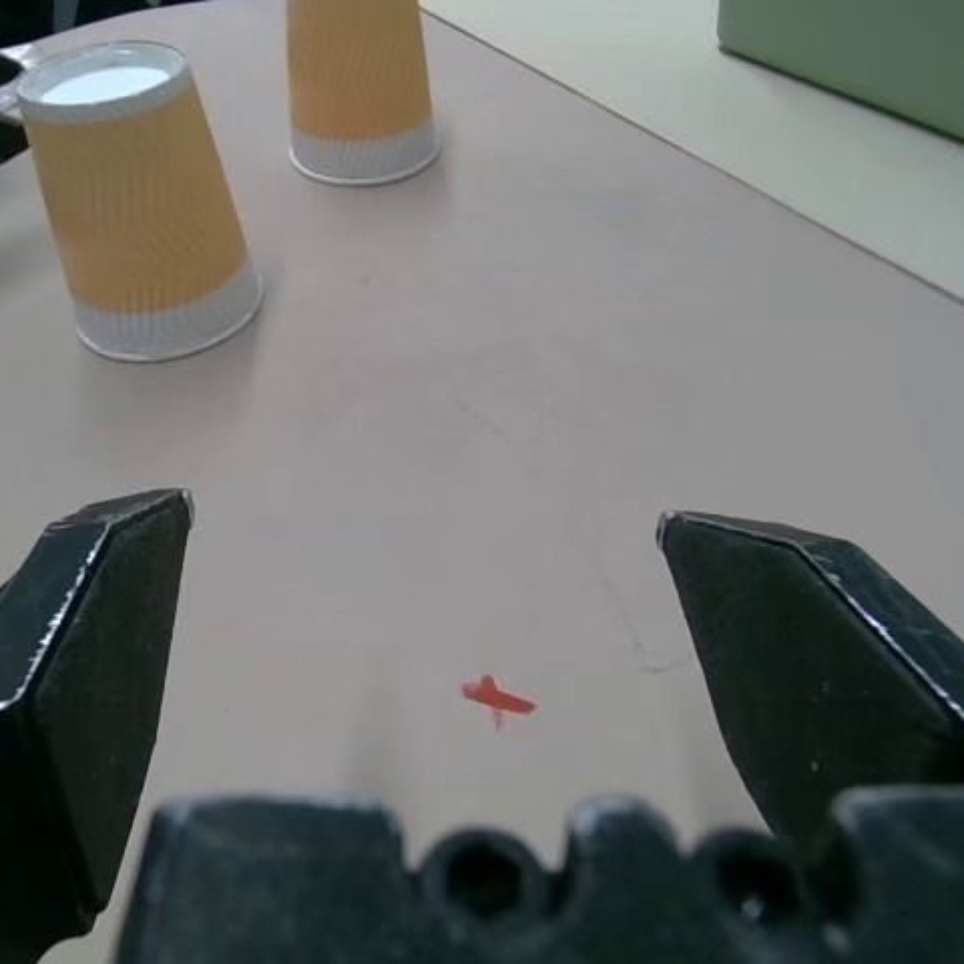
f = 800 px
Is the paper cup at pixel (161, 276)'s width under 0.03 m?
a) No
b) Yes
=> a
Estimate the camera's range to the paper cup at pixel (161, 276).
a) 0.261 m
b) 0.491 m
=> a
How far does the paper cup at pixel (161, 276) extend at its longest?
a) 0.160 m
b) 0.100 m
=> b
